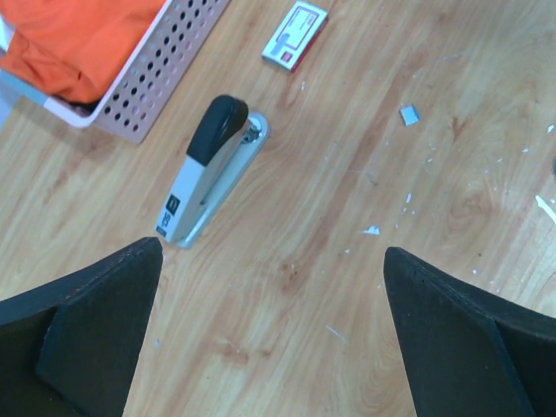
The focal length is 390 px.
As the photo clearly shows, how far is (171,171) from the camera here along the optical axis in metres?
0.412

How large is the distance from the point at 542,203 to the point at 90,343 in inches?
13.27

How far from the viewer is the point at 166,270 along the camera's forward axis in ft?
1.282

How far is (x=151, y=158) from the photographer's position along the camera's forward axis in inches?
16.60

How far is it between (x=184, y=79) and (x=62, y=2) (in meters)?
0.144

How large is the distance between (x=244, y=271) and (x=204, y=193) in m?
0.083

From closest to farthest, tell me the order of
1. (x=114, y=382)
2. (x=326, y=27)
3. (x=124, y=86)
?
(x=114, y=382) < (x=124, y=86) < (x=326, y=27)

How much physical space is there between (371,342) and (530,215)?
163 millimetres

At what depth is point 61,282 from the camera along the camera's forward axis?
98 millimetres

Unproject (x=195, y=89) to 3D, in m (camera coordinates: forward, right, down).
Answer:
(0.423, -0.091, -0.131)

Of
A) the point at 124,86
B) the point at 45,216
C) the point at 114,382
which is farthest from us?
the point at 45,216

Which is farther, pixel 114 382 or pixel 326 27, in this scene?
pixel 326 27

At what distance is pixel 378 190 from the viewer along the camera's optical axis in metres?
0.348

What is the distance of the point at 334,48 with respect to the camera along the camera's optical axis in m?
0.386

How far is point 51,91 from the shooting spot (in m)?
0.396

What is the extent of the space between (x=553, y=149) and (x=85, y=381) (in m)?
0.360

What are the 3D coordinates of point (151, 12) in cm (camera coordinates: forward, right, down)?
(35.1, -11.7, -18.2)

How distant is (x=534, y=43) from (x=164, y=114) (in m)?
0.364

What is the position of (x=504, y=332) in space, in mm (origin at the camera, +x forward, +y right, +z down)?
(72, 42, 23)

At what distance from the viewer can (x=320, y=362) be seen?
0.334 meters

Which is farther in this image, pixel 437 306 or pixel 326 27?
pixel 326 27

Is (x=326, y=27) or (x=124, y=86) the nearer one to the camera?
(x=124, y=86)

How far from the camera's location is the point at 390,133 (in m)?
0.354
